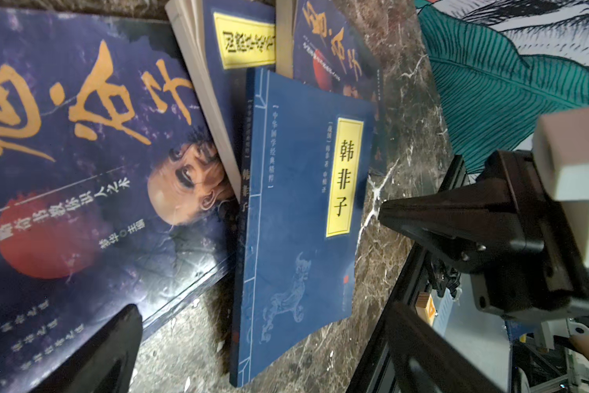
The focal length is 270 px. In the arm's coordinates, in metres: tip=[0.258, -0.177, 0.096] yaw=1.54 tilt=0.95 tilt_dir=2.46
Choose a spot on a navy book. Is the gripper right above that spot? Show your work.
Navy book: at (307, 143)
Spot straight below the gripper: (176, 290)
Gap right in the image ≈ 0.076 m
Gap up in the image ≈ 0.087 m
Image right, in the arm's axes = (cos(yaw), sin(yaw)) = (cos(1.54), sin(1.54)) = (0.031, 1.000)
Image up, in the arm's axes = (-sin(yaw), cos(yaw)) = (-1.000, 0.031)
Move = gap right × image right + gap up × image up = 0.076 × (0.031, 1.000) + 0.087 × (-1.000, 0.031) = (-0.085, 0.079) m
New position = tip + move = (0.258, -0.177) + (-0.085, 0.079) = (0.173, -0.098) m
Length of the move = √((-0.085)² + 0.079²) = 0.116 m
Lined up (within 0.02 m)? 0.116 ≥ 0.02, so no
